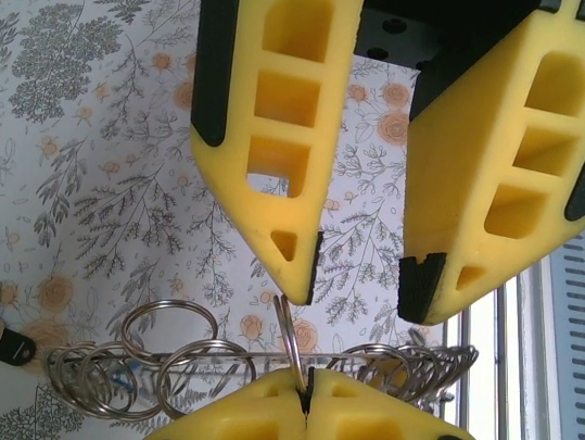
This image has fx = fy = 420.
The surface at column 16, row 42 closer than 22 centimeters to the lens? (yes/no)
No.

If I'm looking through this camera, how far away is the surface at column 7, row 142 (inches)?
Depth: 15.6 inches.

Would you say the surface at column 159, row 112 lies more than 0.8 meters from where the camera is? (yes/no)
No.

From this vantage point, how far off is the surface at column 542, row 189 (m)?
It's about 0.079 meters away.

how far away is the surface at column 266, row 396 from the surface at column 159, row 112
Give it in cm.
Around 38.2 centimeters.

